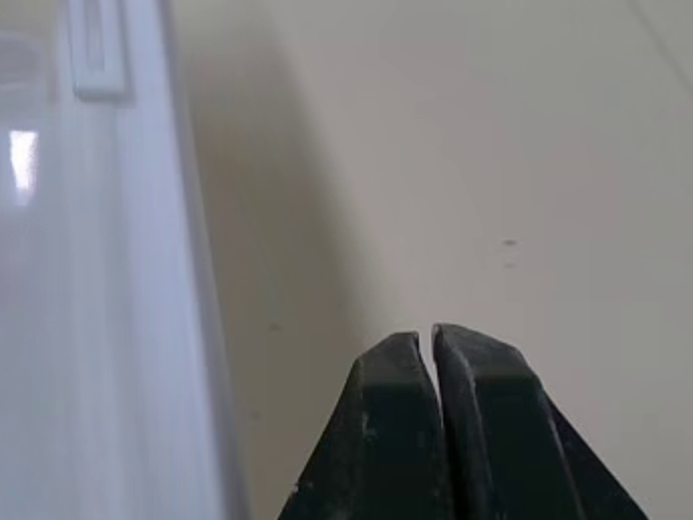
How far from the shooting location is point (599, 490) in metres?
0.067

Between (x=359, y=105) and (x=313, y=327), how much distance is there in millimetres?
71

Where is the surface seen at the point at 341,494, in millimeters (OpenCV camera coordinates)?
(0, 20, 68)

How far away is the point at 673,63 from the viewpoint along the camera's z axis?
0.242 metres

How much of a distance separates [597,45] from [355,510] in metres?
0.214

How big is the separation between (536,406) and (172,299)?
44 millimetres

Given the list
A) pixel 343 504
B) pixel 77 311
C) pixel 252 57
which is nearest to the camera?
pixel 343 504

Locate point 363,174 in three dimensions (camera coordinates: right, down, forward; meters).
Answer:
(0.005, -0.023, 0.215)

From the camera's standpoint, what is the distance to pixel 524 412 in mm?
72

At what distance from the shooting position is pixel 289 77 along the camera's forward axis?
0.232 m

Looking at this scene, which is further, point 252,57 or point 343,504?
point 252,57

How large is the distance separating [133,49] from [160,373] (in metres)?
0.048

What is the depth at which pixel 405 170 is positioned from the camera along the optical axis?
21.6cm

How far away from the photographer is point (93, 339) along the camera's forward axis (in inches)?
7.17

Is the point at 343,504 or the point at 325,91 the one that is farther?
the point at 325,91

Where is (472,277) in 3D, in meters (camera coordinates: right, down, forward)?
(0.032, 0.004, 0.200)

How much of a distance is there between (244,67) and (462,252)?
0.086 m

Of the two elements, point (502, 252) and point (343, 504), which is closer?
point (343, 504)

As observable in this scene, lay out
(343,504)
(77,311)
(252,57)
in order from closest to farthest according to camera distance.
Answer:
1. (343,504)
2. (77,311)
3. (252,57)

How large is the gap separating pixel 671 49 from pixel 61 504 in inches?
8.41

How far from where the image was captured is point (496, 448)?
6.9 centimetres

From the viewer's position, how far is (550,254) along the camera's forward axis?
204mm

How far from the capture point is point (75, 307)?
0.618 ft
